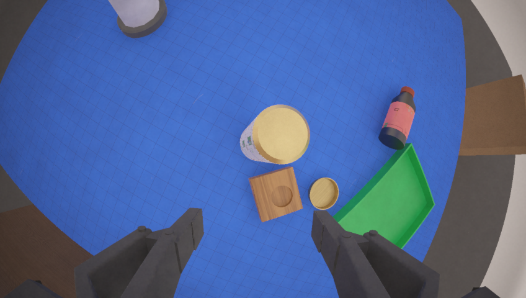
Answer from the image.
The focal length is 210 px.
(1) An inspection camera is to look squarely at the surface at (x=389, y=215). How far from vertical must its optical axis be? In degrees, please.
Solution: 0 deg.
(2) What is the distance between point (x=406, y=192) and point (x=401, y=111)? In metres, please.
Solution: 0.171 metres.
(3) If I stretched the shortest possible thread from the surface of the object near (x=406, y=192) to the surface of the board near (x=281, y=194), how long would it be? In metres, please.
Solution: 0.059 metres.
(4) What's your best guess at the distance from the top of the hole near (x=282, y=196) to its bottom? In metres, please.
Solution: 0.007 metres.
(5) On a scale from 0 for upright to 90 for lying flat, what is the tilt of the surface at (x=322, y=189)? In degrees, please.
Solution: 90 deg.
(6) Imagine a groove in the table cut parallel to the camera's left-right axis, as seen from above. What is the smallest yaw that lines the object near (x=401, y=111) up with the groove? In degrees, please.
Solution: 59 deg.
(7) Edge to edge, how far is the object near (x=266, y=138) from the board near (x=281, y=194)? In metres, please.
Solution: 0.020 metres.
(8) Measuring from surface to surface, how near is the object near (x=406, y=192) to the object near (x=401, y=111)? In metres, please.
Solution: 0.013 metres.
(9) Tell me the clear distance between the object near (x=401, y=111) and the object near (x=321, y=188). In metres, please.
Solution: 0.120 metres.
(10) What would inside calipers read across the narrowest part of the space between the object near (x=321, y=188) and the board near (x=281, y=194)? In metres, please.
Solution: 0.017 metres.
